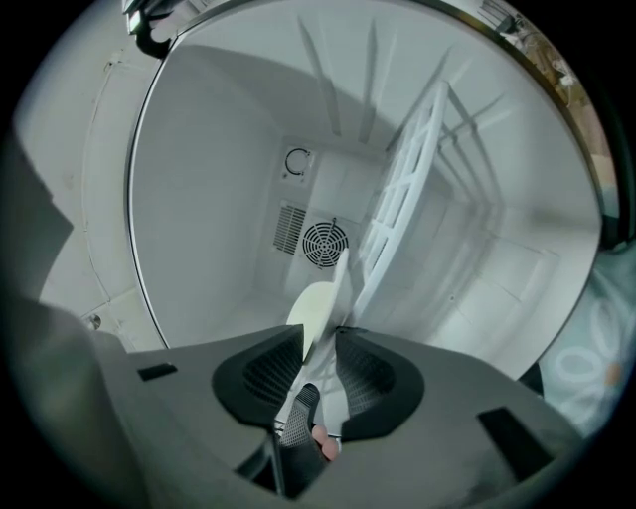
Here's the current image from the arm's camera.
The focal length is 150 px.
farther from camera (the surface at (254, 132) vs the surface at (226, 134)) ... the surface at (254, 132)
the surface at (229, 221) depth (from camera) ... 193 millimeters
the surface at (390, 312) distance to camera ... 276 millimeters
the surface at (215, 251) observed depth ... 185 millimeters
